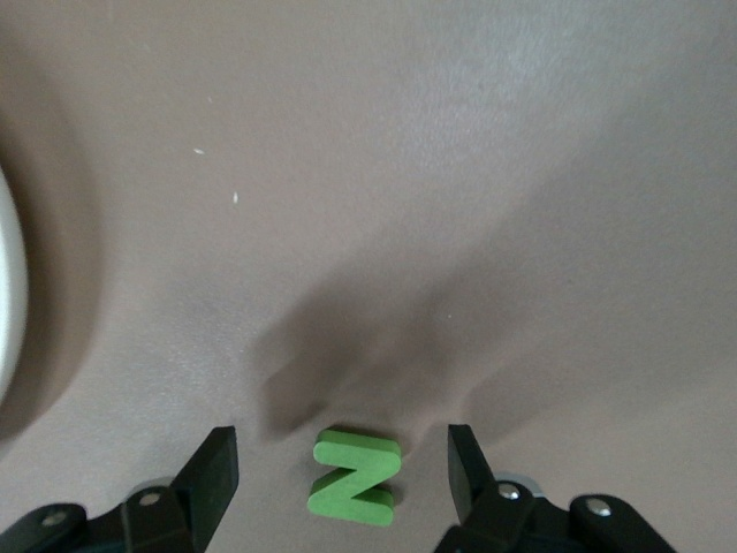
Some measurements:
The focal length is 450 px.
[request] Work out whether the point at (145, 495) or the point at (670, 142) is the more distant one.
[reply] I think the point at (670, 142).
[request] Does the camera see the point at (688, 235) at a greater distance than the point at (192, 495)?
[reply] yes
[request] How far is the point at (146, 99) from where the picture was taken?
[reply] The camera is 6.1 inches from the point at (146, 99).
[request] Could you check if the point at (274, 265) is closer to the camera than 5 inches?
[reply] no
[request] Estimate depth: the point at (275, 106).
[reply] About 6.0 inches.
